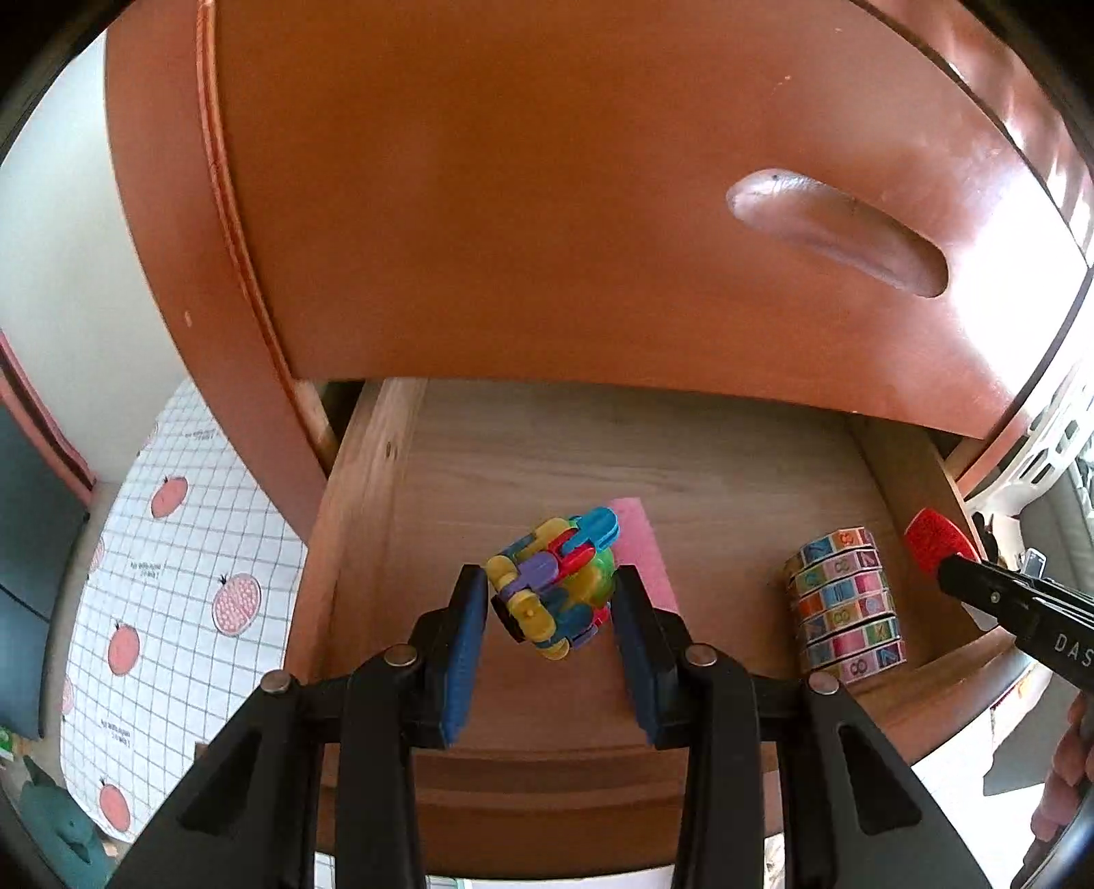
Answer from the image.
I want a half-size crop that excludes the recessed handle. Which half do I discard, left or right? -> right
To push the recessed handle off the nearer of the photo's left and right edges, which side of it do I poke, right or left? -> left
